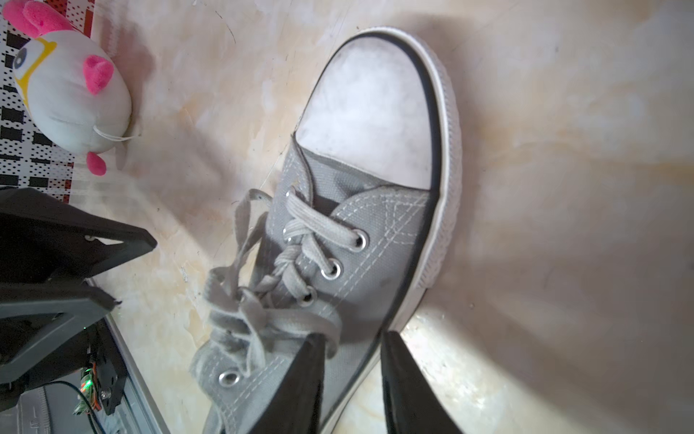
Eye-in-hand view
Tap the pink-striped plush toy at 71,85 on its left side, camera view. Does the pink-striped plush toy at 71,85 end up farther or closer, relative to the grey sneaker at 352,232? Format: JSON
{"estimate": "closer"}
If you rotated this photo by 180 degrees, would the grey sneaker at 352,232 be the higher of the two, compared with the pink-striped plush toy at 71,85? Format: JSON
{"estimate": "yes"}
If a laser dot intended for the grey sneaker at 352,232 fell on the pink-striped plush toy at 71,85, would the dot be off to the left or right of where it should be? Format: JSON
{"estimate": "left"}
